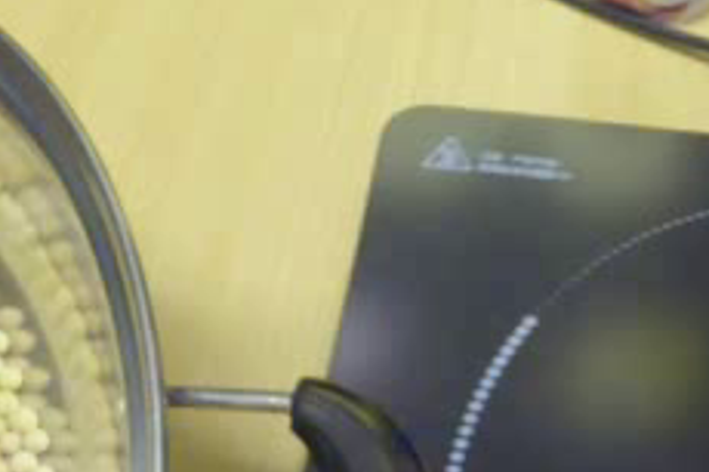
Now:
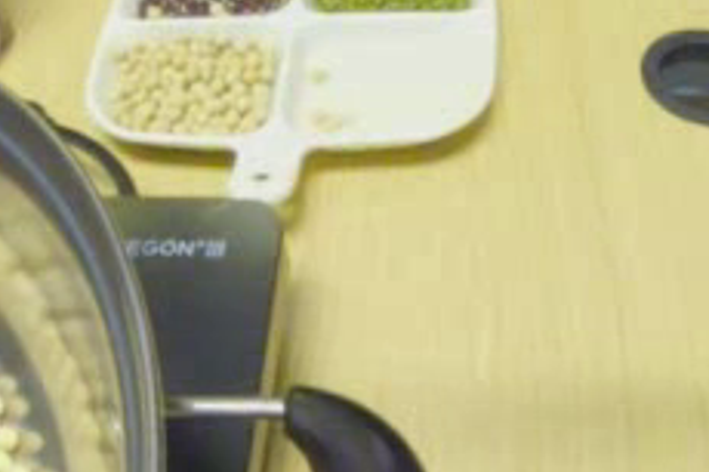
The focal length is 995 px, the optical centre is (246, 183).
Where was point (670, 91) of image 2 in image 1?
out of view
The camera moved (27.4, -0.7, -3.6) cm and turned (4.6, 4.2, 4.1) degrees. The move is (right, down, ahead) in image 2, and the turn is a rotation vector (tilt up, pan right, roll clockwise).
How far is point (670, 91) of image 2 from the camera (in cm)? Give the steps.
In image 1: out of view, so can't triangulate
Depth ≈ 33.1 cm
